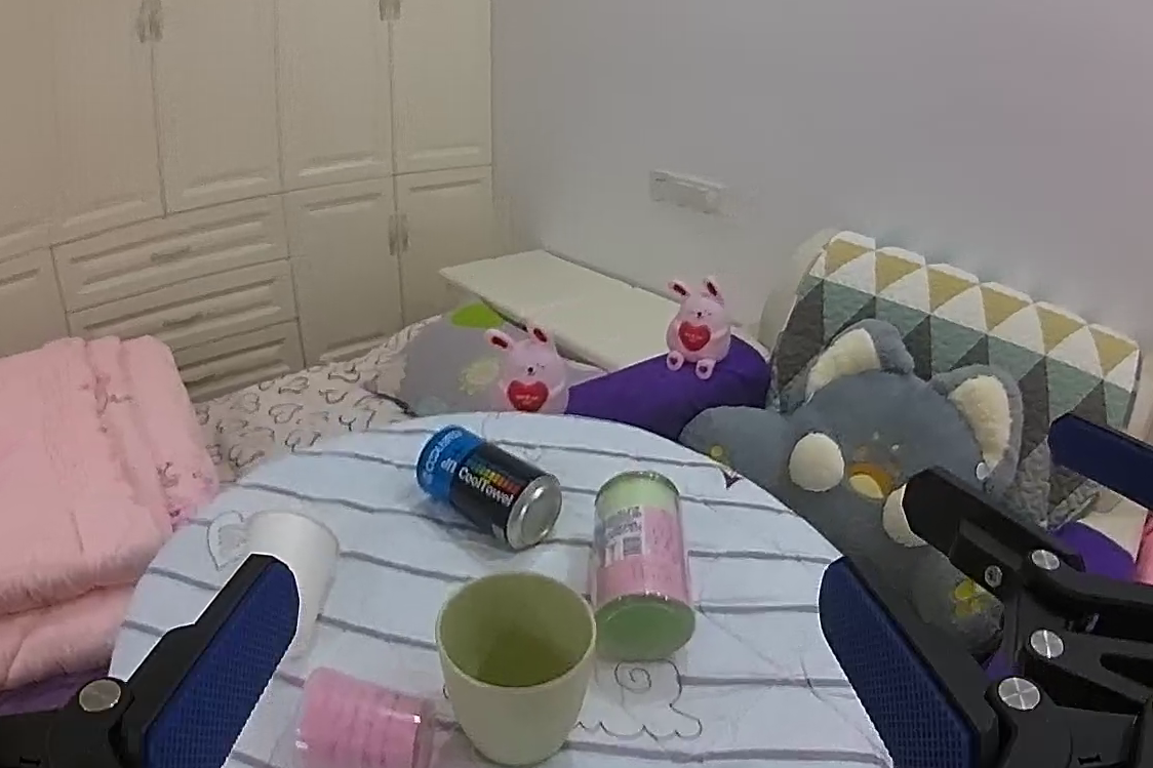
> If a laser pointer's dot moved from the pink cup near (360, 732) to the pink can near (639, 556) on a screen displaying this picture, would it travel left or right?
right
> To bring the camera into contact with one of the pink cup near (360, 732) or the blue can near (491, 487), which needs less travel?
the pink cup
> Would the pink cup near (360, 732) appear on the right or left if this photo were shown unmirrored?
left
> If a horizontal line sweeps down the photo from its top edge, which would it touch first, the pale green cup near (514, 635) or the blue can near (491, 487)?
the blue can
